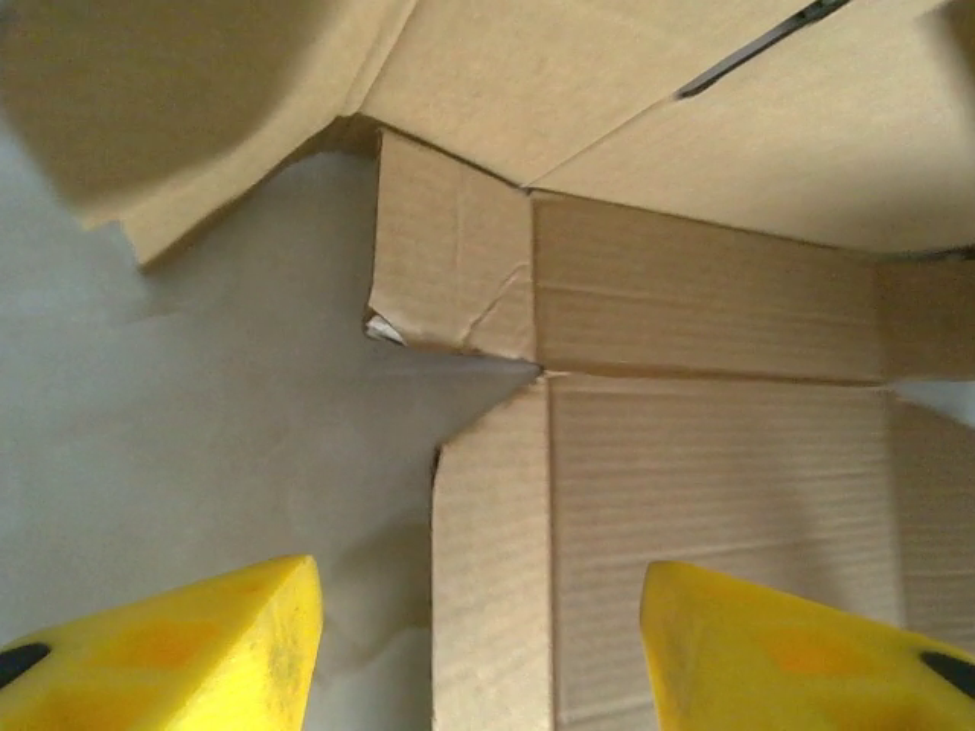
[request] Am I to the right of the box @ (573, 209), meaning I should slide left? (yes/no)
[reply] no
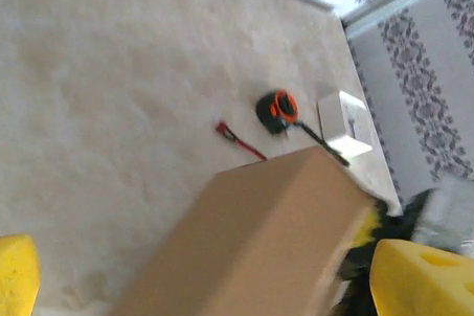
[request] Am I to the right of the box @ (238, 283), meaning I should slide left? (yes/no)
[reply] no
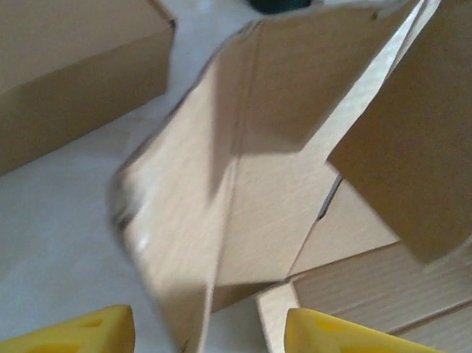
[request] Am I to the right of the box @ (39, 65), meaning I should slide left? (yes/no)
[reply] yes
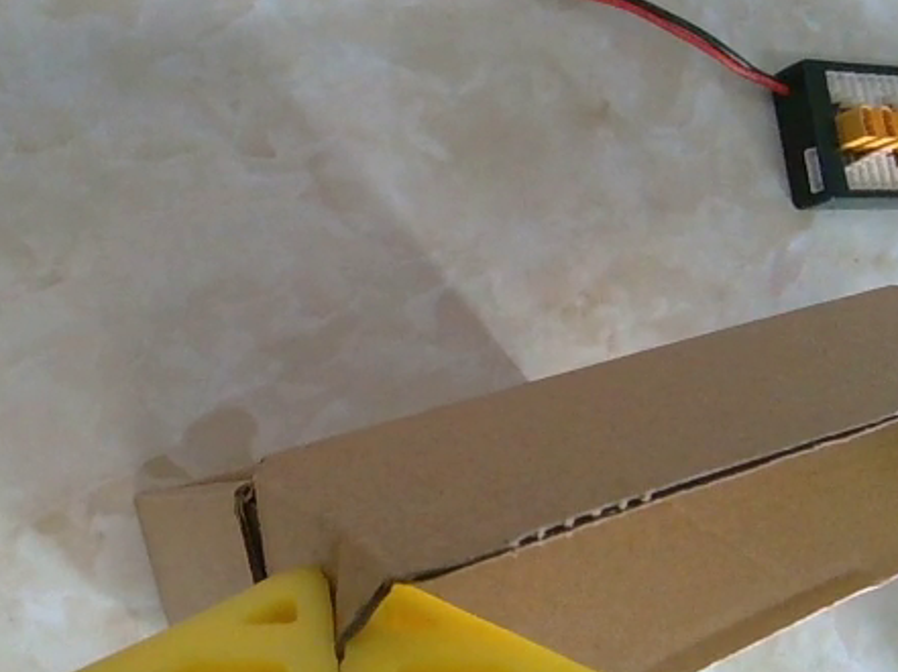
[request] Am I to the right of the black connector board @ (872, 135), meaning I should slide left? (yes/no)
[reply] no
